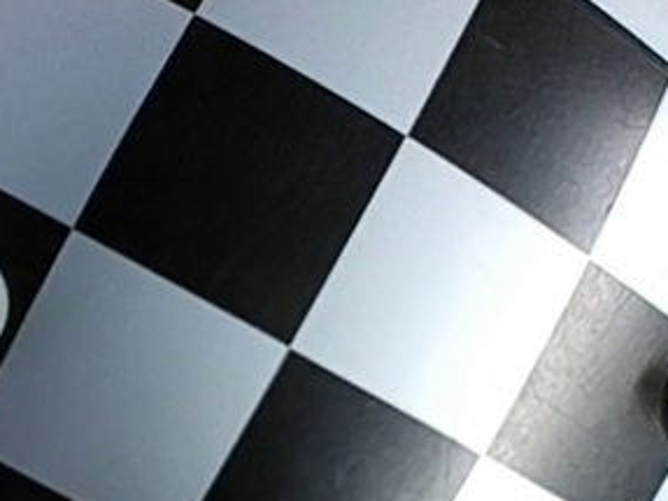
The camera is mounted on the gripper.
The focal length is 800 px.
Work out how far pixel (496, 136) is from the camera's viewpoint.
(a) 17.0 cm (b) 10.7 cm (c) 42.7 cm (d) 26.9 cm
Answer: b
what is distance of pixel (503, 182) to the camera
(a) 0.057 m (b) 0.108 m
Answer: b
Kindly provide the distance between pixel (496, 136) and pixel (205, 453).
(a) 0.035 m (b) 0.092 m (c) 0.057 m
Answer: c
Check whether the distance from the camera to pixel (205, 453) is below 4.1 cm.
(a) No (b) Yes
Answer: a
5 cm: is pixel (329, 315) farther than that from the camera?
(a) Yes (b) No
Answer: a
